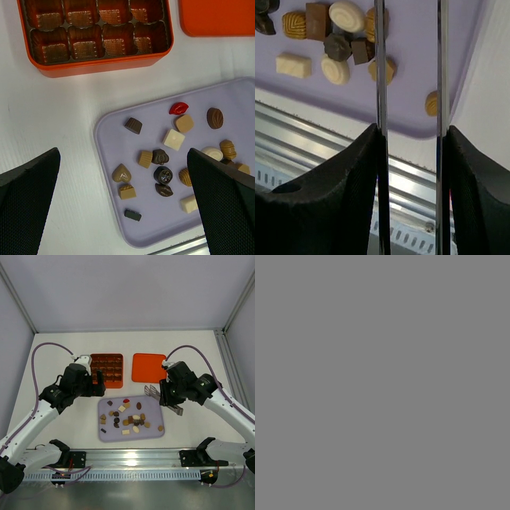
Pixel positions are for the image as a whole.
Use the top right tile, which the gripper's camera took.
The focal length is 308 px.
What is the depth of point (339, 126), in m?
0.362
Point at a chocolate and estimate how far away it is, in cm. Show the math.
Pixel: (319, 21)
Opposite edges: (317, 2), (317, 40)
Apparent size = 40 - 2 = 38 px
Real size ~ 3.6 cm
Distance from the camera = focal length * real size / apparent size = 308 * 3.6 / 38 = 29.2 cm
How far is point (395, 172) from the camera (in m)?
0.368
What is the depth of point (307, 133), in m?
0.377
